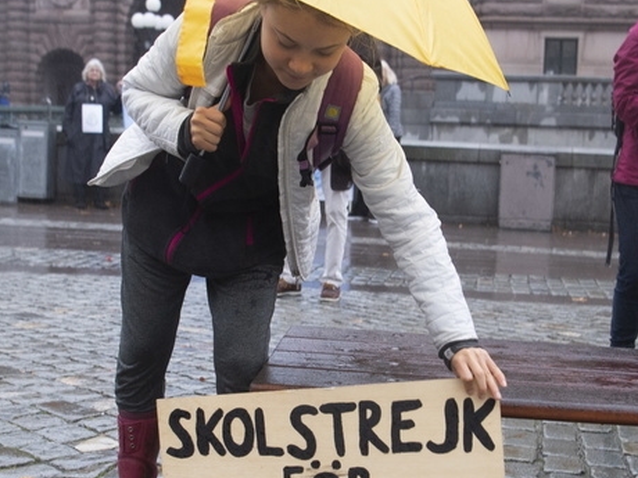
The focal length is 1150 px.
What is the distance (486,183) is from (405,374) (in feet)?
37.6

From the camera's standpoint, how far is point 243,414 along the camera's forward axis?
8.65 feet

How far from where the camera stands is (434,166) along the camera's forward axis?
1430 centimetres

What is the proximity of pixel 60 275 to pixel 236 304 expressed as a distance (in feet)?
19.5

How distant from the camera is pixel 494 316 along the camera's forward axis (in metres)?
7.40

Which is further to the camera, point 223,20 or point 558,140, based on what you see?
point 558,140

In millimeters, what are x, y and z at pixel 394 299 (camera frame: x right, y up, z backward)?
(528, -430, -8096)

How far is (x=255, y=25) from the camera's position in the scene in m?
2.71

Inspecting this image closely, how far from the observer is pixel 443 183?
14.3 meters

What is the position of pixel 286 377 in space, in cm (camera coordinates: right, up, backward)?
(-8, -34, -284)

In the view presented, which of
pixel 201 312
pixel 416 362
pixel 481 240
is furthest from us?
pixel 481 240

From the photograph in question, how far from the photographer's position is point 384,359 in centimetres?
310

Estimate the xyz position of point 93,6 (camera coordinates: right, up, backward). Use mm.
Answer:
(-9062, 9326, -46813)

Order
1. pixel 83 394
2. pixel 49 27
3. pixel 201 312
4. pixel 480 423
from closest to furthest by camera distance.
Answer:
pixel 480 423 < pixel 83 394 < pixel 201 312 < pixel 49 27

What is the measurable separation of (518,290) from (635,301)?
11.6 ft

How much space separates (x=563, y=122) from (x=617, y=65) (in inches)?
795

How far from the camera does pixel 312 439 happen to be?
262cm

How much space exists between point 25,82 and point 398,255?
157 ft

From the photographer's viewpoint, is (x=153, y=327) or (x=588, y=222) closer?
(x=153, y=327)

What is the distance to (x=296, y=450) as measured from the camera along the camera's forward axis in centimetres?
263

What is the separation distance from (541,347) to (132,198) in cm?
133

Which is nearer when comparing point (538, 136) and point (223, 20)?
point (223, 20)

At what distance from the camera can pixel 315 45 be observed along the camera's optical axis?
2458 mm
